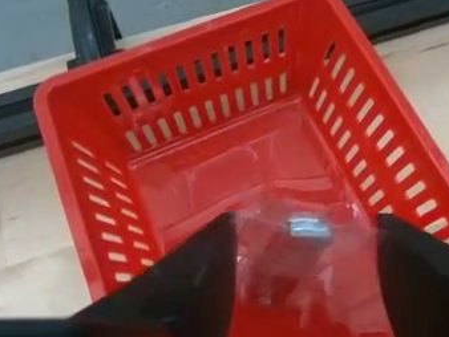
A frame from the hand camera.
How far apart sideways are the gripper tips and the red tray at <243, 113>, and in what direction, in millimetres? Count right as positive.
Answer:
-24
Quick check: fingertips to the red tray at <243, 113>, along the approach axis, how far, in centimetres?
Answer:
9.4
